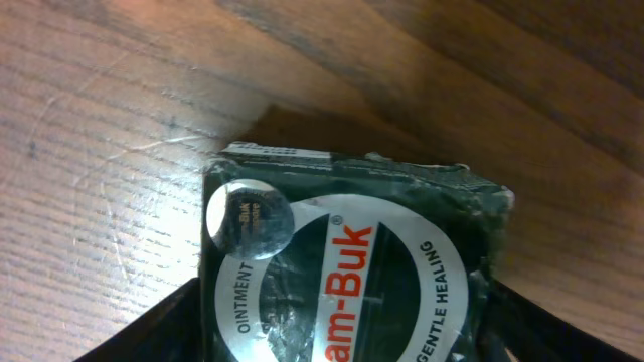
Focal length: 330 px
<question>Any idea how far the surface at <387, 36> is from the surface at <94, 119>?</question>
<answer>approx. 0.076 m</answer>
<question>Please determine how far apart the surface at <301, 270> and the surface at <31, 311> are.</question>
<answer>approx. 0.091 m</answer>
<question>Work out how far the surface at <40, 108> is from the surface at <474, 109>.</question>
<answer>approx. 0.110 m</answer>
